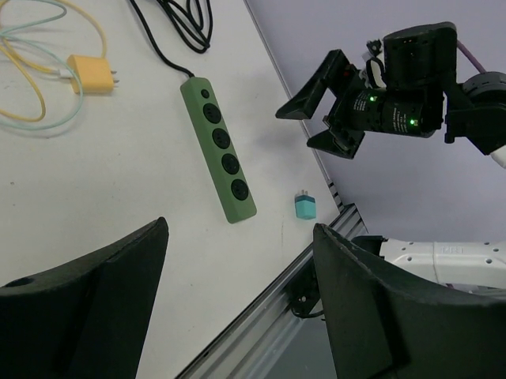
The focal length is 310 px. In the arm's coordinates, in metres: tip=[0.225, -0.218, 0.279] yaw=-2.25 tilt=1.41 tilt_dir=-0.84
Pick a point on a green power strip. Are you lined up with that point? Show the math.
Green power strip: at (208, 121)
Where the gripper would land if it went straight down: (67, 288)
Error right in the image: about 0.130 m
Error up in the image: about 0.275 m
Image right, in the arm's axes = (cos(yaw), sin(yaw)) = (cos(-2.25), sin(-2.25)) = (-0.628, -0.778)
Image up, in the arm's axes = (-sin(yaw), cos(yaw)) = (0.778, -0.628)
Move = error right * image right + error up * image up = 0.130 * (-0.628, -0.778) + 0.275 * (0.778, -0.628) = (0.132, -0.274) m
Goal = tip + move = (0.225, -0.218) + (0.132, -0.274) = (0.357, -0.492) m
Distance to move = sqrt(0.132^2 + (-0.274)^2) = 0.304 m
Lined up (within 0.02 m)? 0.304 >= 0.02, so no
